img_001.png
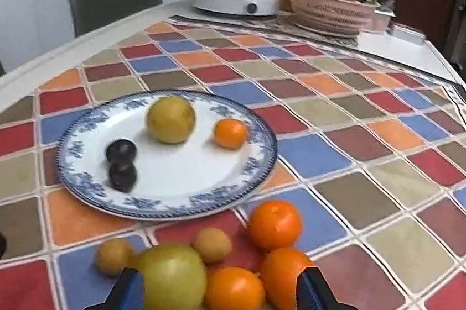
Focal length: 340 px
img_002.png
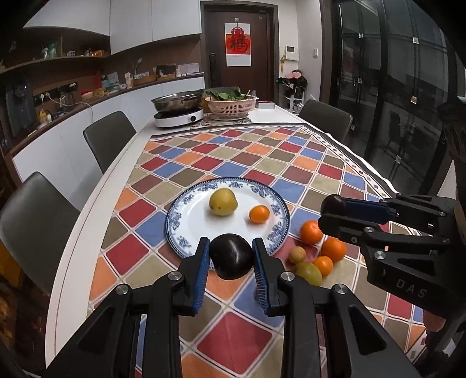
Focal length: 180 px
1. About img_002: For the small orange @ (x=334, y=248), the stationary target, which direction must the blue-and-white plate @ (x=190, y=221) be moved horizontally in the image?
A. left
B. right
B
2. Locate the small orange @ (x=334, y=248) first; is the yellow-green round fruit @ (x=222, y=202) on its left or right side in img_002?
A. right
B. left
B
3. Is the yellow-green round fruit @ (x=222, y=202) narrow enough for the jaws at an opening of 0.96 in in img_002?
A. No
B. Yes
A
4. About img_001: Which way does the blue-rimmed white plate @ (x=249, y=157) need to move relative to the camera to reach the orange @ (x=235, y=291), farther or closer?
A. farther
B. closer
B
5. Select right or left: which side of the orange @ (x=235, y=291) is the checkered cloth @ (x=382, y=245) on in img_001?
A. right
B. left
A
